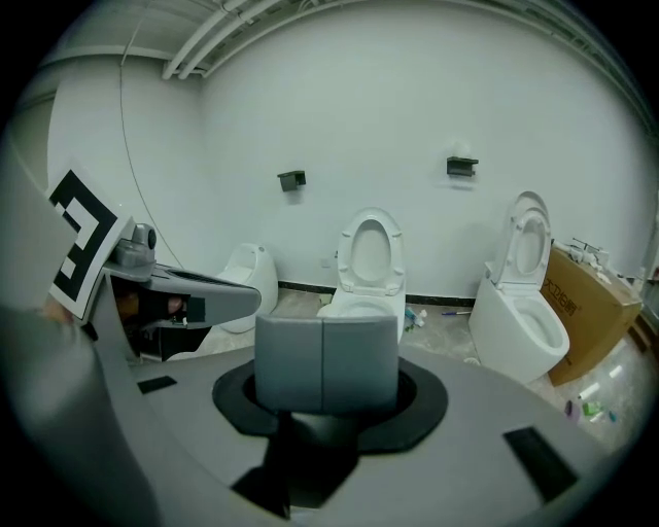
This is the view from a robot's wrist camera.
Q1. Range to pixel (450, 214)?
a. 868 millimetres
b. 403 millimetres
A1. a

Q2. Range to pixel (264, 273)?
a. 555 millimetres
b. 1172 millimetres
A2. b

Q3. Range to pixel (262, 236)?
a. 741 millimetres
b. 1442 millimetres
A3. b

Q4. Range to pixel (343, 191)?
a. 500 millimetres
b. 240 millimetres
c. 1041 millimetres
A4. c

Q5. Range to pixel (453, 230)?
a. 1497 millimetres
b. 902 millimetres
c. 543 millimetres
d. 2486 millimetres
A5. b

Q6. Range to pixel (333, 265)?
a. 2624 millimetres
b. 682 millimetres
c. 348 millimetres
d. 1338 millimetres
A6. d

